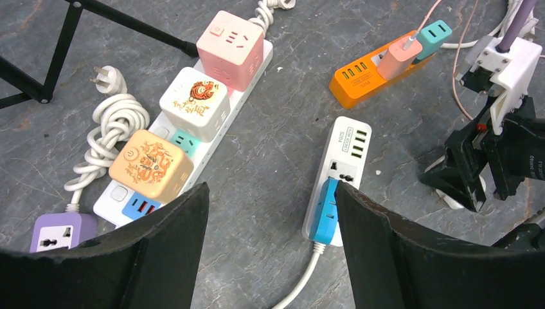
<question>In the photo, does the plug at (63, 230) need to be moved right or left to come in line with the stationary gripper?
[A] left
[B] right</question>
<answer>[B]</answer>
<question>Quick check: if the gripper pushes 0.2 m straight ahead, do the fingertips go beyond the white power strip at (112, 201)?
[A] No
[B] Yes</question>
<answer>[B]</answer>
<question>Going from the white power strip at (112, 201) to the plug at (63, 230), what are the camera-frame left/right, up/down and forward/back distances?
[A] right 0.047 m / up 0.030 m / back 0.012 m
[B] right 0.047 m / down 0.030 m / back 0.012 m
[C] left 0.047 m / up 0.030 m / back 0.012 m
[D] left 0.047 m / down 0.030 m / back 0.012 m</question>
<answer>[D]</answer>
